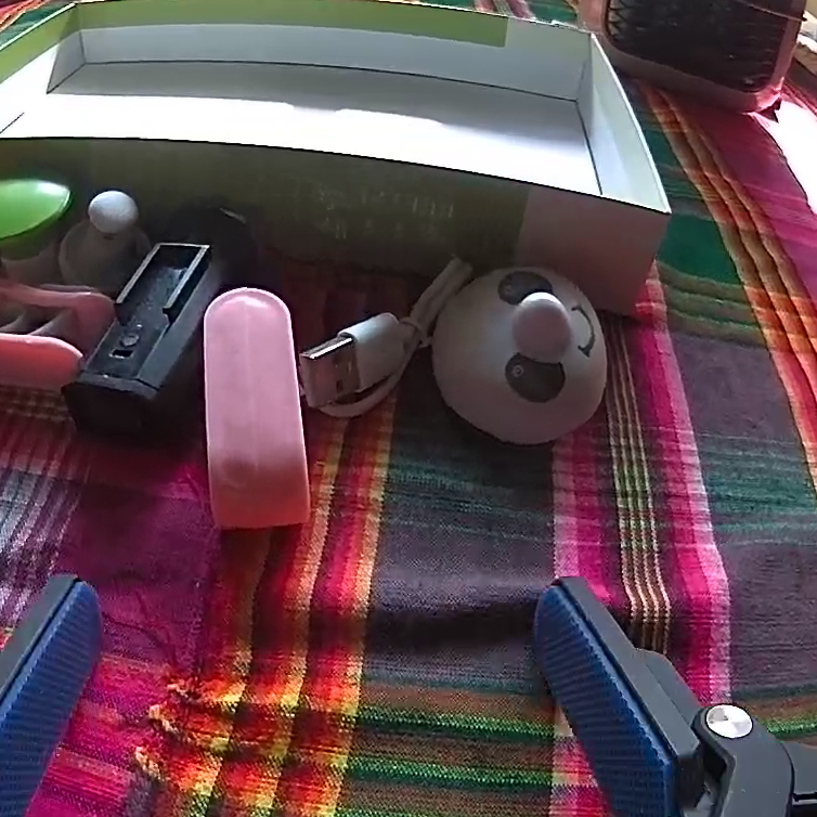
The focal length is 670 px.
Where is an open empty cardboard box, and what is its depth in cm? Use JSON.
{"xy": [618, 140], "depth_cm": 19.1}
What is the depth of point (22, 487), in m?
0.138
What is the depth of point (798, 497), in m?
0.133
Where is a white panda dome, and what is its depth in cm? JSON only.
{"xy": [521, 357], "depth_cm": 13.8}
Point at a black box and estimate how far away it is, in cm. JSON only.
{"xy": [152, 339], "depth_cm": 13.8}
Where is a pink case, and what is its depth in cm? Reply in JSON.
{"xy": [255, 406], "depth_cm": 12.1}
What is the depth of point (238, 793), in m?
0.098
